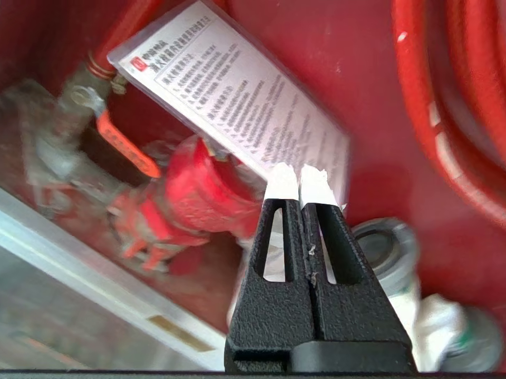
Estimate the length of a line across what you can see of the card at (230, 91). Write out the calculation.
Real span ≈ 18.7 cm
Endpoints: (150, 24), (346, 189)
Span in the image = √((346 − 150)² + (189 − 24)²) = 256 px
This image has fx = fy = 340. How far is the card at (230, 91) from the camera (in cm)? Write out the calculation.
Depth = focal length × real span / span in the image = 340 × 18.7 / 256 = 24.8 cm
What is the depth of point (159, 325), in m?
0.429
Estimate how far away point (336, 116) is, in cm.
35.9
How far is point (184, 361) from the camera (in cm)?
51.5
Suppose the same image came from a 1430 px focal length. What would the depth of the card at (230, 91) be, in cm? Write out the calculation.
Depth = focal length × real span / span in the image = 1430 × 18.7 / 256 = 104.5 cm
